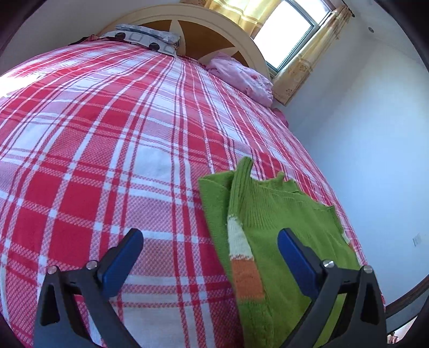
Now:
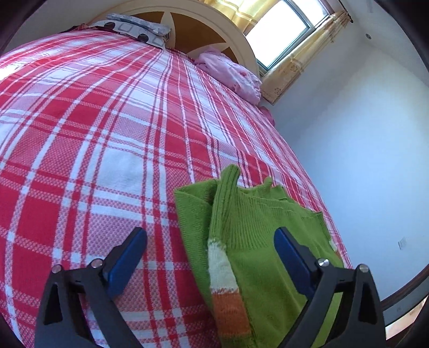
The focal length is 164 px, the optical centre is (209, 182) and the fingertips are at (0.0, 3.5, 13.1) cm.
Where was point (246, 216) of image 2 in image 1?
[260, 203]
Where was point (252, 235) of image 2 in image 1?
[265, 217]
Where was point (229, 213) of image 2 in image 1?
[245, 196]
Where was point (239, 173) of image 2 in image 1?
[252, 165]
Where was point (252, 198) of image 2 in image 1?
[265, 188]
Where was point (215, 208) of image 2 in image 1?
[232, 191]
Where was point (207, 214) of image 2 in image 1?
[226, 197]
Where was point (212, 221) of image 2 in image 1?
[231, 202]
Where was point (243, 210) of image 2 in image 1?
[257, 197]
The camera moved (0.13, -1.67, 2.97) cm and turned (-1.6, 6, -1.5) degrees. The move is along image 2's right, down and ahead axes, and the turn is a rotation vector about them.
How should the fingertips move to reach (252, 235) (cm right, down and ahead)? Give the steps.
Match in image 1: (265, 217)
Lens distortion: small
Without the rotation = (265, 217) rotated by (1.6, -6, 1.5) degrees = (245, 212)
Shift in y = 212 - 235 = -23 px
Pixels from centre = 212 - 182 = 30 px
Depth = (focal length * move down - pixels from centre * move ahead) / shift = (164 * (-1.67) - 30 * 2.97) / (-23) = (-273.88 - 89.1) / (-23) = -362.98 / (-23) = 15.8 cm
Right of the camera ~ 4.4 cm
Down from the camera ~ 5.4 cm
Offset = (right, down, depth) - fingertips = (4.4, 5.4, 15.8) - (0.0, 3.5, 13.1) = (4.4, 1.9, 2.7) cm
Between the fingers? no
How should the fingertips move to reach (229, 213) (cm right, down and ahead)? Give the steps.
Match in image 1: (245, 196)
Lens distortion: small
Without the rotation = (245, 196) rotated by (1.6, -6, 1.5) degrees = (227, 192)
Shift in y = 192 - 213 = -21 px
Pixels from centre = 192 - 182 = 10 px
Depth = (focal length * move down - pixels from centre * move ahead) / shift = (164 * (-1.67) - 10 * 2.97) / (-21) = (-273.88 - 29.7) / (-21) = -303.58 / (-21) = 14.5 cm
Right of the camera = (x - centre x) * depth / focal length = (229 - 209) * 14.5 / 164 = 1.8 cm
Down from the camera = (y - centre y) * depth / focal length = (213 - 182) * 14.5 / 164 = 2.7 cm
Offset = (right, down, depth) - fingertips = (1.8, 2.7, 14.5) - (0.0, 3.5, 13.1) = (1.8, -0.8, 1.4) cm
Between the fingers? no
